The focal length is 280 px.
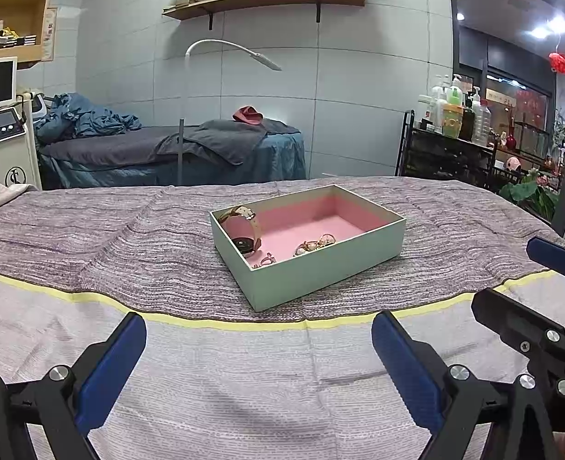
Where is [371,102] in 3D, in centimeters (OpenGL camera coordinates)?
(47.5, 66.3, -132.3)

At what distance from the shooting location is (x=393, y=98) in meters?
1.27

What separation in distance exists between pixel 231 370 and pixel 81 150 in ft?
5.06

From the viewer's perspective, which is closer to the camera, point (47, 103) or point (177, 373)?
point (177, 373)

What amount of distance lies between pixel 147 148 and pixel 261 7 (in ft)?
3.60

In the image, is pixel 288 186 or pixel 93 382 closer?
pixel 93 382

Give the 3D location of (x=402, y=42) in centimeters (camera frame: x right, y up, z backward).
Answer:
(64.5, 95.8, -112.6)

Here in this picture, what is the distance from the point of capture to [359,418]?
15.0 cm

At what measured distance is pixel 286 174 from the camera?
1153 mm

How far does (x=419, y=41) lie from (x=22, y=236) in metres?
1.70

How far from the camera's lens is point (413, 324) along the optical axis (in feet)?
0.76

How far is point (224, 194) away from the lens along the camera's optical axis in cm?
54.5

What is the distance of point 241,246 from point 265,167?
0.73 metres

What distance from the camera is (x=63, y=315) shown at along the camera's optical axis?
20.5 cm

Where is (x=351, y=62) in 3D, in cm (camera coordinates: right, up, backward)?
(38.0, 87.6, -126.9)

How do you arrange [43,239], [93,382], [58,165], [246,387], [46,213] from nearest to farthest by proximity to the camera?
[93,382] < [246,387] < [43,239] < [46,213] < [58,165]

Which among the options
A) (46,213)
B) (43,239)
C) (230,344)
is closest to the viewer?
(230,344)

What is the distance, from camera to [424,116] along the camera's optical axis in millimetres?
953

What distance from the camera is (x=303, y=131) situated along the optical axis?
1516mm

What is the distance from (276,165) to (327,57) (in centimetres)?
76.7

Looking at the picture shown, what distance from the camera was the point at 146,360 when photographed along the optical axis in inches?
7.26

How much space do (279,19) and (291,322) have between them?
1.64 metres

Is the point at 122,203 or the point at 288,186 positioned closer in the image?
the point at 122,203
